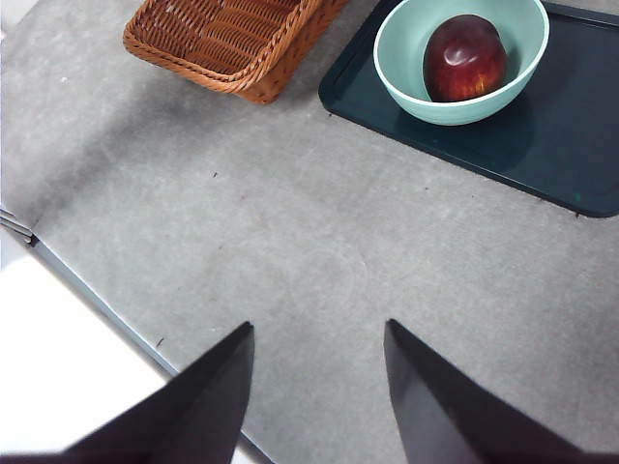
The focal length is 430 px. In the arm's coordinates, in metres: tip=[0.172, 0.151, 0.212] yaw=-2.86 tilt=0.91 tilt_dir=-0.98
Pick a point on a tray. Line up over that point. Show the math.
Tray: pixel (548, 145)
Spot straight below the gripper: (421, 406)
Offset right in the picture ≈ 0.111 m
Offset up in the picture ≈ 0.174 m
Picture right, in the arm's axes = (cos(yaw), sin(yaw)) = (cos(-2.86), sin(-2.86)) = (-0.961, -0.278)
Picture up, in the arm's axes = (-sin(yaw), cos(yaw)) = (0.278, -0.961)
Move = offset right · picture right + offset up · picture up = 0.111 · (-0.961, -0.278) + 0.174 · (0.278, -0.961) = (-0.058, -0.198) m
New position = tip + move = (0.172, 0.151) + (-0.058, -0.198) = (0.114, -0.047) m
Length of the move = √((-0.058)² + (-0.198)²) = 0.206 m
Lined up before moving (within 0.02 m)? 0.206 ≥ 0.02, so no
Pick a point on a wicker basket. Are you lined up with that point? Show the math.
Wicker basket: pixel (242, 47)
Spot straight below the gripper: (421, 406)
Offset right in the picture ≈ -0.144 m
Offset up in the picture ≈ 0.349 m
Picture right, in the arm's axes = (cos(yaw), sin(yaw)) = (cos(-2.86), sin(-2.86)) = (-0.961, -0.278)
Picture up, in the arm's axes = (-sin(yaw), cos(yaw)) = (0.278, -0.961)
Move = offset right · picture right + offset up · picture up = -0.144 · (-0.961, -0.278) + 0.349 · (0.278, -0.961) = (0.235, -0.295) m
New position = tip + move = (0.172, 0.151) + (0.235, -0.295) = (0.407, -0.144) m
Length of the move = √(0.235² + (-0.295)²) = 0.377 m
Lined up (within 0.02 m)? 0.377 ≥ 0.02, so no
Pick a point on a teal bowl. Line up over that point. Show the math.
Teal bowl: pixel (520, 23)
Spot straight below the gripper: (421, 406)
Offset right in the picture ≈ 0.105 m
Offset up in the picture ≈ 0.253 m
Picture right, in the arm's axes = (cos(yaw), sin(yaw)) = (cos(-2.86), sin(-2.86)) = (-0.961, -0.278)
Picture up, in the arm's axes = (-sin(yaw), cos(yaw)) = (0.278, -0.961)
Move = offset right · picture right + offset up · picture up = 0.105 · (-0.961, -0.278) + 0.253 · (0.278, -0.961) = (-0.031, -0.272) m
New position = tip + move = (0.172, 0.151) + (-0.031, -0.272) = (0.141, -0.121) m
Length of the move = √((-0.031)² + (-0.272)²) = 0.274 m
Lined up before moving (within 0.02 m)? 0.274 ≥ 0.02, so no
